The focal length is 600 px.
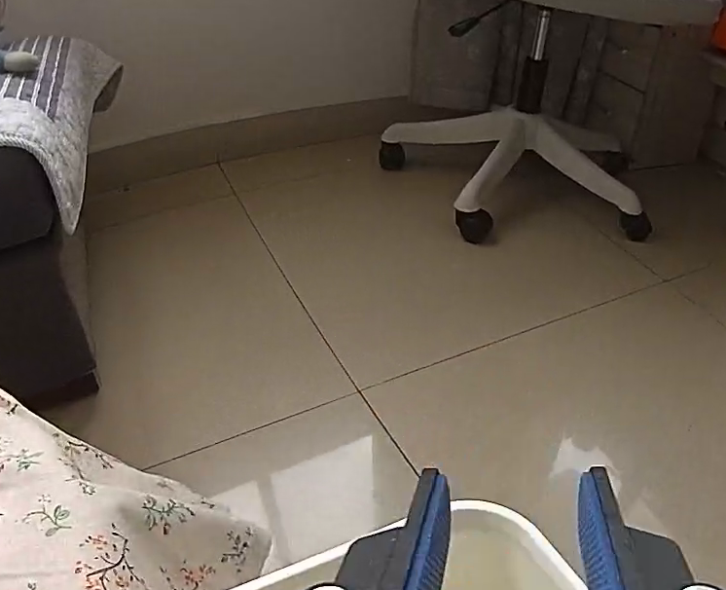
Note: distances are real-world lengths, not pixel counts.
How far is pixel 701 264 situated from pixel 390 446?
0.72 meters

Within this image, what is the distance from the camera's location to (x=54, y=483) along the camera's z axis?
0.33 metres

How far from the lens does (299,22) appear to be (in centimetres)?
119.4

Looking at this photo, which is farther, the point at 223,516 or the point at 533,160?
the point at 533,160

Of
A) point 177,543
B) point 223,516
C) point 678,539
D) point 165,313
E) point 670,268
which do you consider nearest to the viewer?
point 177,543

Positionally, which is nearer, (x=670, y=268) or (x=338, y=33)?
(x=670, y=268)

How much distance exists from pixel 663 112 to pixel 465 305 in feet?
2.65

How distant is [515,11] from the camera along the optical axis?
1.19 m

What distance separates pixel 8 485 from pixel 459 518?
28.9cm

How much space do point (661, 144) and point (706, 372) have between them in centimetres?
78.0

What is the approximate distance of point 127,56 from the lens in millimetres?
1081

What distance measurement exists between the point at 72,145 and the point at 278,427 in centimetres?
42.0

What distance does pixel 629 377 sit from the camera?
76.7cm

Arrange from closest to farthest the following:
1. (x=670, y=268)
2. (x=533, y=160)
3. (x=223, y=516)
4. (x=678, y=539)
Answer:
1. (x=223, y=516)
2. (x=678, y=539)
3. (x=670, y=268)
4. (x=533, y=160)

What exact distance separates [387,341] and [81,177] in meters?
0.46

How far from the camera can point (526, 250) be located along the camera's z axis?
1009 mm

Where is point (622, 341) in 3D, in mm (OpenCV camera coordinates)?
(380, 66, 826)

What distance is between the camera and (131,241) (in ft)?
3.43

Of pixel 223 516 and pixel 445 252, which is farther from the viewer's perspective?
pixel 445 252

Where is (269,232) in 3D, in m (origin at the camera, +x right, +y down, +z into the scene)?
(-0.169, -0.111, 1.057)

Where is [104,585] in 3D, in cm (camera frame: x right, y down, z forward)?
(-15.0, 14.9, 27.9)

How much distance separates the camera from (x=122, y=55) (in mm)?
1072

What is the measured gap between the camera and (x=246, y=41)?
1.17 m
